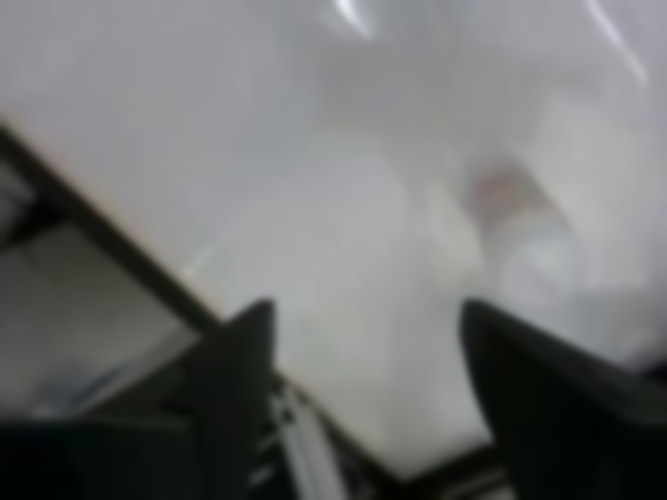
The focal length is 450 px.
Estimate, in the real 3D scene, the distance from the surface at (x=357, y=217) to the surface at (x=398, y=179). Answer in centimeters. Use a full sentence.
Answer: Taking depth into account, the surface at (x=357, y=217) and the surface at (x=398, y=179) are 2.8 cm apart.
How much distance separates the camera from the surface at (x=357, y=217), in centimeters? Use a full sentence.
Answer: The estimated depth of the surface at (x=357, y=217) from the camera is 22.2 cm.
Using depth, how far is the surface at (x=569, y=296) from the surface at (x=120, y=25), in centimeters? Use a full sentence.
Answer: The distance separating the surface at (x=569, y=296) and the surface at (x=120, y=25) is roughly 24.7 cm.
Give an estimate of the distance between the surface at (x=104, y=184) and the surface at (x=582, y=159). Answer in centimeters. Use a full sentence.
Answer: The direct distance between the surface at (x=104, y=184) and the surface at (x=582, y=159) works out to 23.8 cm.
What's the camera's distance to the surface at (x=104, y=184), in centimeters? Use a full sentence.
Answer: In camera coordinates, the surface at (x=104, y=184) has a depth of 24.6 cm.
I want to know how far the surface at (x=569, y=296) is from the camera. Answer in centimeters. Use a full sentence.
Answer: The z-distance from the camera to the surface at (x=569, y=296) is 21.5 cm.
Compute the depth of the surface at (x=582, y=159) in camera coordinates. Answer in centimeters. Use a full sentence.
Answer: Relative to the camera, the surface at (x=582, y=159) sits at a depth of 18.8 cm.
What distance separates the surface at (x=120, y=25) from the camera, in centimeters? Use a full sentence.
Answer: Looking through the camera, the surface at (x=120, y=25) is about 20.6 cm away.
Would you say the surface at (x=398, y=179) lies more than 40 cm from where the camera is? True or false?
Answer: False
